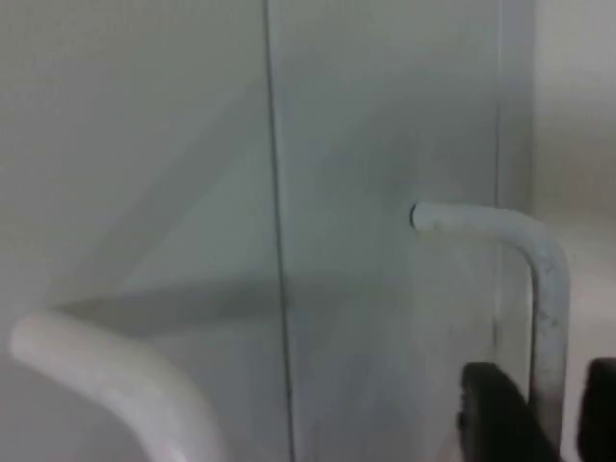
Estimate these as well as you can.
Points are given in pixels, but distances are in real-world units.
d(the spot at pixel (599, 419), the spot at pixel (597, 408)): 0.2 cm
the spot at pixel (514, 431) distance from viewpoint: 8.9 cm
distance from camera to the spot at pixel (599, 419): 11.5 cm
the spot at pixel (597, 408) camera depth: 11.6 cm
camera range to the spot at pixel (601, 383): 11.4 cm
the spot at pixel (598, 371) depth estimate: 11.6 cm
